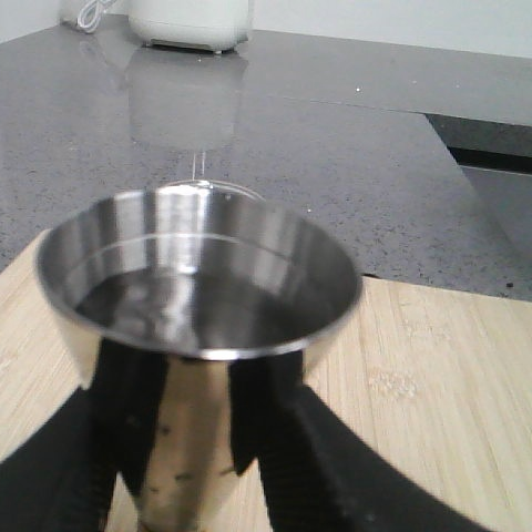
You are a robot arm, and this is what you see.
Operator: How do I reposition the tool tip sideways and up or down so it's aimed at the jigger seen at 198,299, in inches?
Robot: right 0.1 inches, then up 0.7 inches
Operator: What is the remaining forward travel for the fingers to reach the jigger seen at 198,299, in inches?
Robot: 0.5 inches
